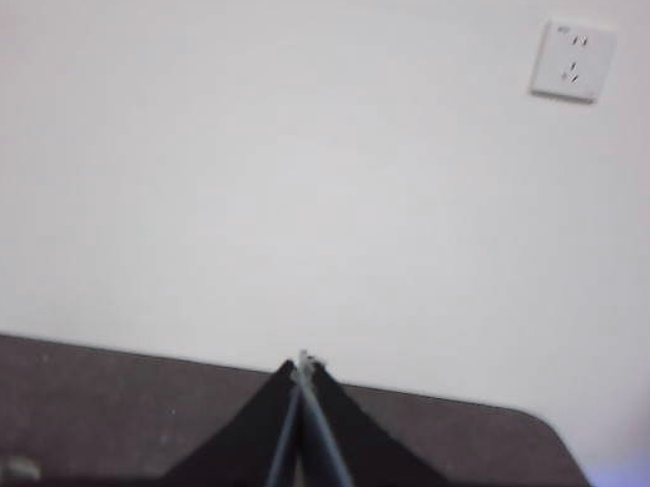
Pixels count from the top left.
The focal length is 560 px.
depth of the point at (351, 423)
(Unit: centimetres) That's 9.7 centimetres.
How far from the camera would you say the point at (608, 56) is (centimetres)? It's about 71.9 centimetres away.
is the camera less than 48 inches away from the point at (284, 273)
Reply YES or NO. YES
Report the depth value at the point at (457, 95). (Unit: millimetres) Estimated at 742 millimetres.
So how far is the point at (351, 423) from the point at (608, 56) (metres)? roughly 0.757 metres
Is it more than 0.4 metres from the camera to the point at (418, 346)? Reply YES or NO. YES
